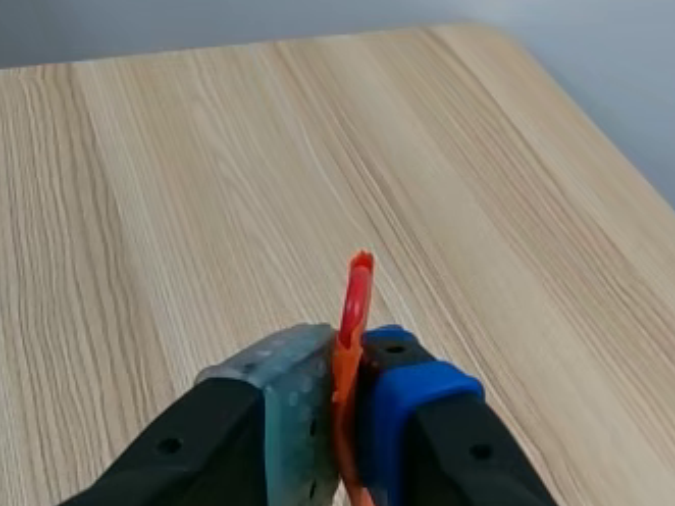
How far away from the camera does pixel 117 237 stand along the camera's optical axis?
20.96 inches

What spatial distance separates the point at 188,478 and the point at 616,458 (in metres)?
0.395

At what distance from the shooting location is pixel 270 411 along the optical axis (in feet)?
0.339

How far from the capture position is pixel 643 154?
2.639 feet

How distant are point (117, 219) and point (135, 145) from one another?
80mm

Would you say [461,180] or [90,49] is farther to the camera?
[90,49]

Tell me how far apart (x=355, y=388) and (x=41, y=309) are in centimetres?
40.4

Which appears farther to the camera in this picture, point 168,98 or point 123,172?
point 168,98

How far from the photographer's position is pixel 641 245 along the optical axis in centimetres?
56.0

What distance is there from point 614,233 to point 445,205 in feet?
0.410

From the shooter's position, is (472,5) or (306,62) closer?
(306,62)

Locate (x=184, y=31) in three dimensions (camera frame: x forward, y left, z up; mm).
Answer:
(867, 155, 225)

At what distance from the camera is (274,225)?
1.803 ft

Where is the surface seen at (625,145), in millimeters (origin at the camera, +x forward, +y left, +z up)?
(803, -293, 110)

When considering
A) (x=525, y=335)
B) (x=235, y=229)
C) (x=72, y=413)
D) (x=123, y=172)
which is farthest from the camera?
(x=123, y=172)

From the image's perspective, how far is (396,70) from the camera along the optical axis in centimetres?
70.3

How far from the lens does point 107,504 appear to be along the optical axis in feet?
0.253

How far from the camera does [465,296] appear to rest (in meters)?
0.513

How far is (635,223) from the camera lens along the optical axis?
22.74 inches

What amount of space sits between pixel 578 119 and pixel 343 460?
60.4 cm

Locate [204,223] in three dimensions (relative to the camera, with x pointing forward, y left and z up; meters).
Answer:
(0.547, 0.087, 0.018)

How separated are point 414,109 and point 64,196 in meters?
0.278

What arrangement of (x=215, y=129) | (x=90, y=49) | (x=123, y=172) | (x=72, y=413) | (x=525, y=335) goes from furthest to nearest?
(x=90, y=49), (x=215, y=129), (x=123, y=172), (x=525, y=335), (x=72, y=413)
